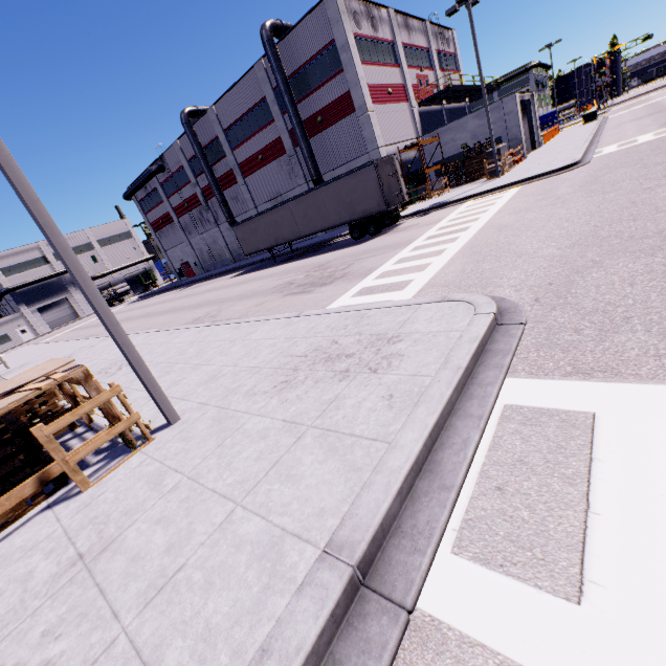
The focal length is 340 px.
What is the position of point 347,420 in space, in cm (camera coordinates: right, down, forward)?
(18, 111, 425)

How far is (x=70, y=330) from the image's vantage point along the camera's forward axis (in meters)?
45.1

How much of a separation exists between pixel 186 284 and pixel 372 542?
1801 inches

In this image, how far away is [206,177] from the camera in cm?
3604

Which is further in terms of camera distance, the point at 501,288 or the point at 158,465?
the point at 501,288

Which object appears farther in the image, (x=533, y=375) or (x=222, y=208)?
(x=222, y=208)

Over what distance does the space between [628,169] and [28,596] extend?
18.7 meters

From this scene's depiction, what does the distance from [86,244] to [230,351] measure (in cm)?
7638

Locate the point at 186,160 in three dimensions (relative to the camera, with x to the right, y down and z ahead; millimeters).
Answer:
(-17073, -20112, 39164)

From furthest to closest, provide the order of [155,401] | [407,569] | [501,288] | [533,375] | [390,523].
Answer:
[501,288], [155,401], [533,375], [390,523], [407,569]

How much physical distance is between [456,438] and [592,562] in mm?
1461

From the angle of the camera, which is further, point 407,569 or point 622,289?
point 622,289

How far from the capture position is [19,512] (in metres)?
4.94

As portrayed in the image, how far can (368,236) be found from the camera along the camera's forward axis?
71.6 ft

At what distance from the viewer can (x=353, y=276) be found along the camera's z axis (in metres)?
12.7

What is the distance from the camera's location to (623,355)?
3904mm

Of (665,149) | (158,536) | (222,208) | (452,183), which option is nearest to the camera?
(158,536)

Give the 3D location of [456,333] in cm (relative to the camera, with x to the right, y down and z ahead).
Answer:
(193, 1, 526)

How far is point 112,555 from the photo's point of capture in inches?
141

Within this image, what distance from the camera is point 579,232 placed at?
8111 millimetres

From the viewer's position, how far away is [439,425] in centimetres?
372

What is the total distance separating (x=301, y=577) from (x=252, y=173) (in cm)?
3768

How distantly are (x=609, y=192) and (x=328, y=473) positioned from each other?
12.5 meters
